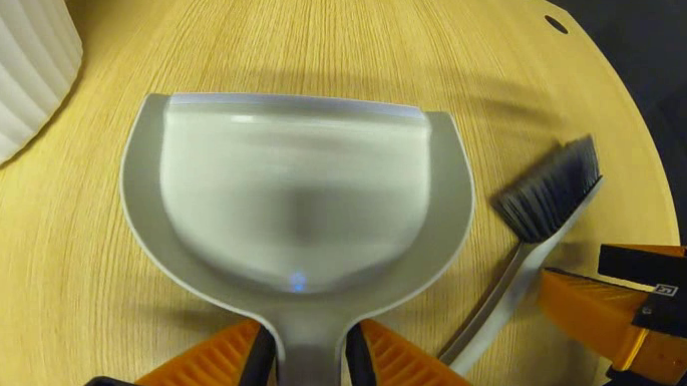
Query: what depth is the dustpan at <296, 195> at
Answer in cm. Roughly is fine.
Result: 17
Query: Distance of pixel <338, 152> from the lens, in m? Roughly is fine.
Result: 0.18
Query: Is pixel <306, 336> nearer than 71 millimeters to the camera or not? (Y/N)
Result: N.
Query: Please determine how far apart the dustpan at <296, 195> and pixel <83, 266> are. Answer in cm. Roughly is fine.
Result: 14
